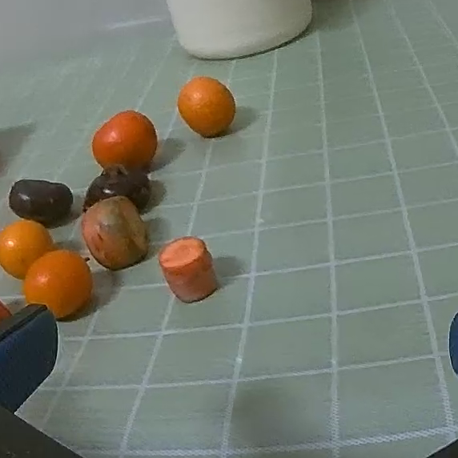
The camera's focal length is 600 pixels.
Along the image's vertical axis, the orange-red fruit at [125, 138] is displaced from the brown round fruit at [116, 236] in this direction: up.
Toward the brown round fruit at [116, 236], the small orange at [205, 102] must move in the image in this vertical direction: down.
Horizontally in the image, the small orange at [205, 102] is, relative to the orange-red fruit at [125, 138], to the right.
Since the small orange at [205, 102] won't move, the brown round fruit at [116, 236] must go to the right in the image to meet it.
